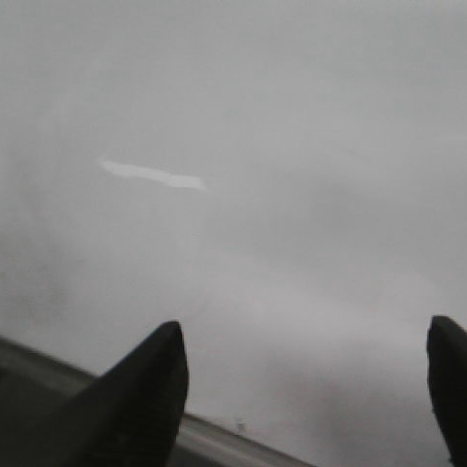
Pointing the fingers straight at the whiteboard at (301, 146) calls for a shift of 0.0 centimetres left and 2.5 centimetres up.
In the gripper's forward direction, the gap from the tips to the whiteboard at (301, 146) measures 12.8 centimetres.
